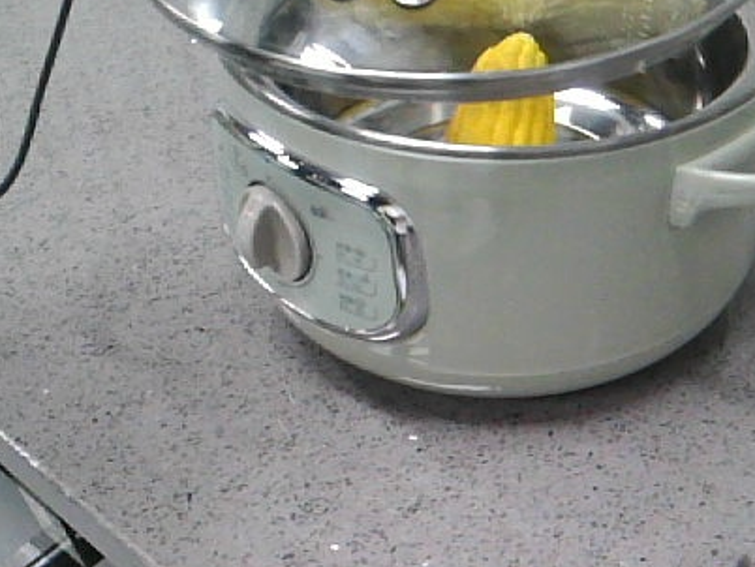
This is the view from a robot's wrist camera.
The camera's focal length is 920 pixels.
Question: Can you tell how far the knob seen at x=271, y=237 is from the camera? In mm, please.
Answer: ~354 mm

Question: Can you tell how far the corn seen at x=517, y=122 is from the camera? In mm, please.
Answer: ~400 mm

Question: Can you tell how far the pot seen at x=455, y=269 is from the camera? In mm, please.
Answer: ~335 mm

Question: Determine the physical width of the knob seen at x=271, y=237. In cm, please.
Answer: ~3.6 cm

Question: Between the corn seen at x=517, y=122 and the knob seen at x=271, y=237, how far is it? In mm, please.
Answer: ~122 mm

